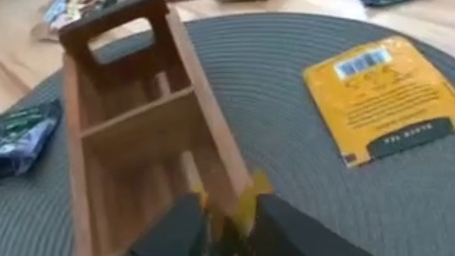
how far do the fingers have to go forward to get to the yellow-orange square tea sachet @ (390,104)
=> That'd be 131 millimetres.
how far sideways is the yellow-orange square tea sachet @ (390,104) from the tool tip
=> Maybe 96 millimetres to the right.
